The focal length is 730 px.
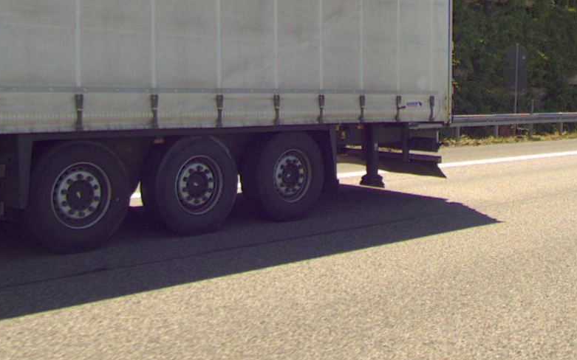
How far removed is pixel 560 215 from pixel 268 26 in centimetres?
408

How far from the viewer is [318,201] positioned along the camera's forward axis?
28.7ft

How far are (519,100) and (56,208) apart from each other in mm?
23559

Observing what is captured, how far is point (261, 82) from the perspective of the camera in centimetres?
791

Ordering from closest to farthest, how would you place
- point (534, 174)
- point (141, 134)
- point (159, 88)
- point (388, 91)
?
point (159, 88)
point (141, 134)
point (388, 91)
point (534, 174)

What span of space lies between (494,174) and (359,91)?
4.71 m

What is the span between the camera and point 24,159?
670cm

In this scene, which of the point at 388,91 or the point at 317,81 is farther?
the point at 388,91

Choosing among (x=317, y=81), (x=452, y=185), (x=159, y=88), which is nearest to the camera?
(x=159, y=88)

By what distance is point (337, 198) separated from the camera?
1007cm

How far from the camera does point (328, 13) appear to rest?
8520 mm

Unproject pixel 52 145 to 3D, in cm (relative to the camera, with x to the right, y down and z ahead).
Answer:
(-222, -32, 690)

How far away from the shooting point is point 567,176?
12.7m

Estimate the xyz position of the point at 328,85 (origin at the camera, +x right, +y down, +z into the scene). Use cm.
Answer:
(47, -107, 859)

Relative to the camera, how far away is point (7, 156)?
6.73m

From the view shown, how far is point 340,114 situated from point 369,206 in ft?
3.97

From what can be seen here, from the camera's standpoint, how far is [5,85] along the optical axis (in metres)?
6.10

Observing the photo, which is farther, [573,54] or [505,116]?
[573,54]

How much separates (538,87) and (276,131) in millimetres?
22960

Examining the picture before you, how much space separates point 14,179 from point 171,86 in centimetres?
203

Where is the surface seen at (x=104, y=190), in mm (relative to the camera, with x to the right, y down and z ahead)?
(-1729, 93, 6922)

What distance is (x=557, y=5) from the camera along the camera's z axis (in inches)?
1218

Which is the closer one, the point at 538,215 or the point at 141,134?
the point at 141,134
